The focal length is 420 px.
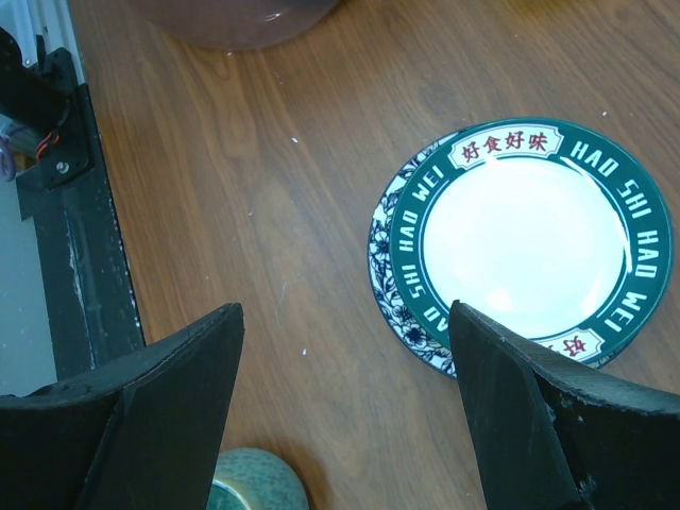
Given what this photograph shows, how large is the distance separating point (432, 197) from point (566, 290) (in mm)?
126

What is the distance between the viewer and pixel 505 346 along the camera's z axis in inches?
3.89

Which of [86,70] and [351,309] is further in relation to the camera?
[86,70]

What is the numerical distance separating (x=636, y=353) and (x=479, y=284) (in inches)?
4.81

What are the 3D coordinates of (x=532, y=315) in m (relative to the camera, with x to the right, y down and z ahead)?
(0.140, 0.041, 0.315)

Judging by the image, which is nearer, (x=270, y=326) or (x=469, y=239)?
(x=469, y=239)

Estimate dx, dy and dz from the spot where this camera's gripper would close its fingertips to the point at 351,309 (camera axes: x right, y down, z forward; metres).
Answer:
(0.004, 0.025, 0.224)

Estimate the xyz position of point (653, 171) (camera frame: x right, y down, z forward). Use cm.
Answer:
(24.2, -7.1, 32.6)

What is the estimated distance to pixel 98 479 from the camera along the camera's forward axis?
0.215 ft

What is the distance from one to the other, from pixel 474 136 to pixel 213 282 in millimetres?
281

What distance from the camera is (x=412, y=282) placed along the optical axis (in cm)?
33.5

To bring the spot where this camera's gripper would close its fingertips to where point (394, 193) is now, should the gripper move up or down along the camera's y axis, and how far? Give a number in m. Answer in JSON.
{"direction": "up", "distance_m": 0.076}

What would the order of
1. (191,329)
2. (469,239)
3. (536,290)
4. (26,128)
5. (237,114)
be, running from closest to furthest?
(191,329) < (536,290) < (469,239) < (237,114) < (26,128)

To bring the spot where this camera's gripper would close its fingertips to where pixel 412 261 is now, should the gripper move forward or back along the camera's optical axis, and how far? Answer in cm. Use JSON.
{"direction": "forward", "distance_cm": 19.1}

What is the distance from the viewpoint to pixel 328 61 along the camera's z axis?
1.437ft

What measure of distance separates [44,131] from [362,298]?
0.45 meters

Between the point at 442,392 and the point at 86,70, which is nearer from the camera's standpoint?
the point at 442,392

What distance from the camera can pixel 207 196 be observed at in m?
0.45

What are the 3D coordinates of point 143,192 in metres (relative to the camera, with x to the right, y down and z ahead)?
(-0.232, -0.078, 0.472)

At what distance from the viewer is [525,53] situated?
1.238 feet

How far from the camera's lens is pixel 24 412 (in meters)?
0.05

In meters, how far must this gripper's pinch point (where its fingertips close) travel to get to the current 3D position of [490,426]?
0.06

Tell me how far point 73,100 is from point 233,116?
0.775 feet

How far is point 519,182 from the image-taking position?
340 mm

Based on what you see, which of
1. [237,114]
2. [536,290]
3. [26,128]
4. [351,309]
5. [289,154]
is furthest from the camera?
[26,128]

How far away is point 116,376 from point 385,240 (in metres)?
0.28

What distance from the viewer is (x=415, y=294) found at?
33.1cm
